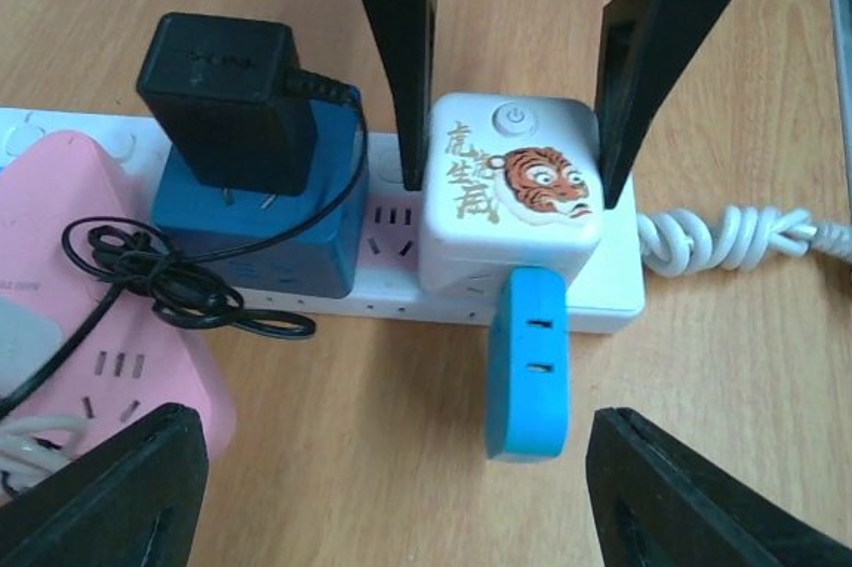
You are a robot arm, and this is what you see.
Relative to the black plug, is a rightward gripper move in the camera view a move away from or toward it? Away from.
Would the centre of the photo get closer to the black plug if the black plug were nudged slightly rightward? Yes.
